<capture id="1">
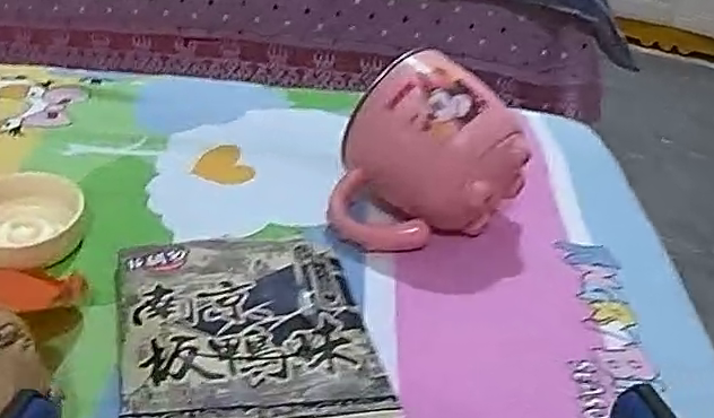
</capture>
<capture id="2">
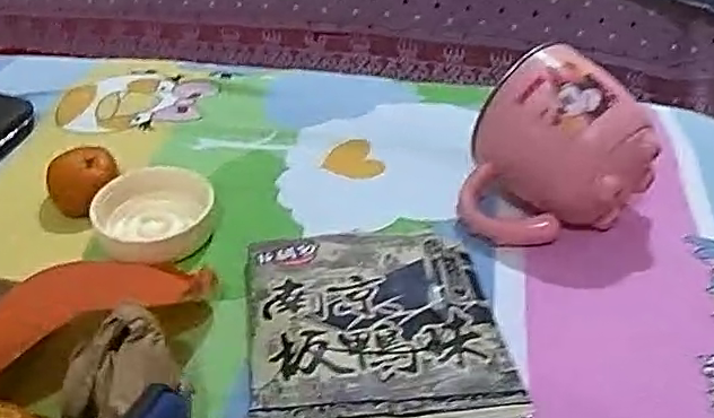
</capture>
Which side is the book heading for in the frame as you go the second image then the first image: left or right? left
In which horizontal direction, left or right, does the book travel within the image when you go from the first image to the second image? right
